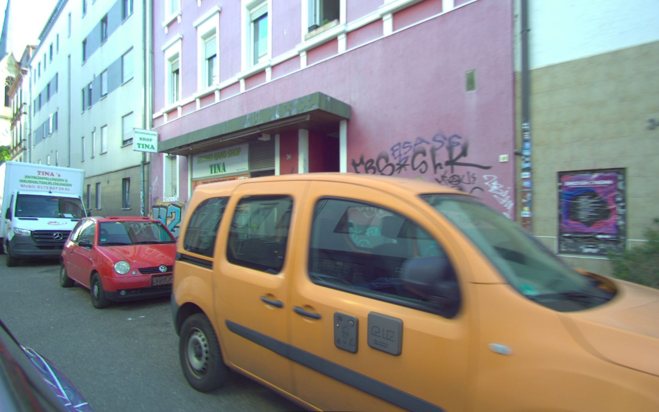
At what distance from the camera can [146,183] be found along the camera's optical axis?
14.1 m

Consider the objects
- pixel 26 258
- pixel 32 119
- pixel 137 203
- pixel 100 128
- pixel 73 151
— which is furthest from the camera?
pixel 32 119

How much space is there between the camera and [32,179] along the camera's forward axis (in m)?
11.4

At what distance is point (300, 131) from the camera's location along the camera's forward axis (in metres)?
7.89

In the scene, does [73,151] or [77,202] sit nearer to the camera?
[77,202]

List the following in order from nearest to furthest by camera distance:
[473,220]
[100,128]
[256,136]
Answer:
[473,220]
[256,136]
[100,128]

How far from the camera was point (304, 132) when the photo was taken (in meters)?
7.86

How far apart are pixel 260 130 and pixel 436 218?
642 cm

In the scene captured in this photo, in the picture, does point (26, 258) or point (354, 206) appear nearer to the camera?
point (354, 206)

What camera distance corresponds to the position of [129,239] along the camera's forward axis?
23.4 feet

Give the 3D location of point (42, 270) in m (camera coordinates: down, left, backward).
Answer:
(1.70, 7.52, -9.13)

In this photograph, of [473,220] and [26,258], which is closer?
[473,220]

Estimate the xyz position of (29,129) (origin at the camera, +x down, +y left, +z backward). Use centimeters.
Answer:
(-710, 2866, -3328)

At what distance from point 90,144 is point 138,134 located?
31.6ft

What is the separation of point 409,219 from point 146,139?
13.3 meters

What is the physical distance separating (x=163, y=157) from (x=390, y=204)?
12.8 m

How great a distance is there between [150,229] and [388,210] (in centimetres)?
603

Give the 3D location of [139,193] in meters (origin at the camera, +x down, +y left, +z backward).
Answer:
(-0.49, 7.83, -14.52)

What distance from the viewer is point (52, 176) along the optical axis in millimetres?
11723

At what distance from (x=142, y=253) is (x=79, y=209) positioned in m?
8.47

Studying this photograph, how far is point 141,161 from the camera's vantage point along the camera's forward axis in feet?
47.5

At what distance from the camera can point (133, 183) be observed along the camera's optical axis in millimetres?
14981

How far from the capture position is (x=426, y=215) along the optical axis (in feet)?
5.24
